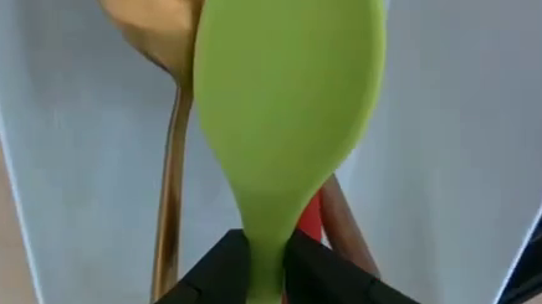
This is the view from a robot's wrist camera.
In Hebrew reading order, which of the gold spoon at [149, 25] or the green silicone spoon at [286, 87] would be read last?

The gold spoon.

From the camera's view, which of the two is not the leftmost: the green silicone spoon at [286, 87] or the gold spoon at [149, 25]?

The green silicone spoon.

